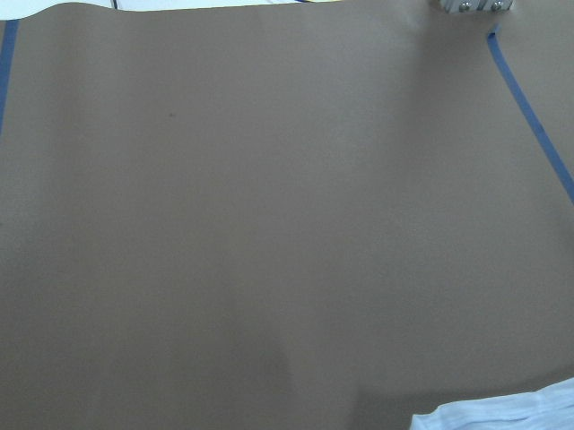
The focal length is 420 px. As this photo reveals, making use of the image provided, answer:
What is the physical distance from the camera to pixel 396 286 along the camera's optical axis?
25.8 cm

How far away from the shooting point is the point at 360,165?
0.975 ft

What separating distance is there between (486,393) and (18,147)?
33.2cm

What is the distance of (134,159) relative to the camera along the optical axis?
0.934 ft

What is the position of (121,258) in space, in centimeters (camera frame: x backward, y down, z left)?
(-25.2, 2.5, 10.0)

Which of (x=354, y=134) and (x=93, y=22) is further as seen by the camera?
(x=93, y=22)

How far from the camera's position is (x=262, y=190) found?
28.2cm

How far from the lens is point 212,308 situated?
24.2 cm

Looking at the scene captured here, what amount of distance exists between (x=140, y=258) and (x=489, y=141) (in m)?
0.26

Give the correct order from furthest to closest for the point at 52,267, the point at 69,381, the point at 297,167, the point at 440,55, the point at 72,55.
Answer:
the point at 440,55, the point at 72,55, the point at 297,167, the point at 52,267, the point at 69,381

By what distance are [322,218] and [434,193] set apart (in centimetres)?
8.3

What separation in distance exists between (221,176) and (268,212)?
0.140 feet

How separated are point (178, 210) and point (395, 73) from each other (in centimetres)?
20.8

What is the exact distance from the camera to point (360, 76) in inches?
13.27

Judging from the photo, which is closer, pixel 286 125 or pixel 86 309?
pixel 86 309

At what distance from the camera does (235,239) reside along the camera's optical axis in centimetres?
26.3

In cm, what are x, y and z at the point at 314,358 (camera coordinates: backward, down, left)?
(-23.4, 7.9, -1.5)

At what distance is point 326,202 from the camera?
28.1 cm

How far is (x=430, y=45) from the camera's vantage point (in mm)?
360

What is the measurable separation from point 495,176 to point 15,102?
350mm

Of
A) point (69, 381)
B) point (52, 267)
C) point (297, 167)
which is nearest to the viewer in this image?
point (69, 381)

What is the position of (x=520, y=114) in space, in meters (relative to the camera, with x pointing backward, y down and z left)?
(-0.332, -0.082, -0.186)

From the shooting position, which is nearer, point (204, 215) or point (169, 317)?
point (169, 317)
